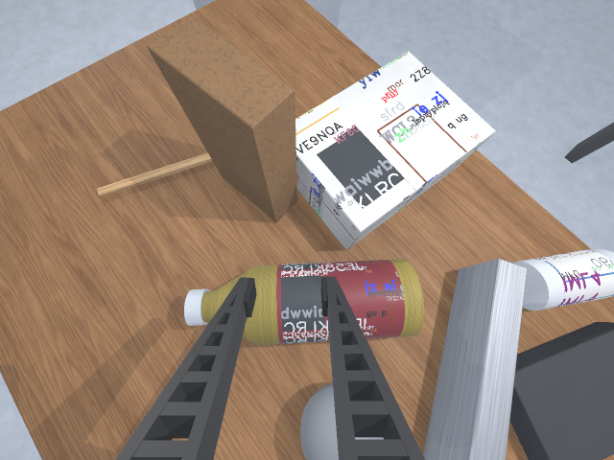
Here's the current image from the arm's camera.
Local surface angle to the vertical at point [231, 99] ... 90 deg
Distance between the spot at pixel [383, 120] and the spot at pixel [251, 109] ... 15.2 cm
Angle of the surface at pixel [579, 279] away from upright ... 86 deg
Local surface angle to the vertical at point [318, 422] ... 41 deg
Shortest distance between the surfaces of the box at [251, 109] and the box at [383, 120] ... 0.9 cm
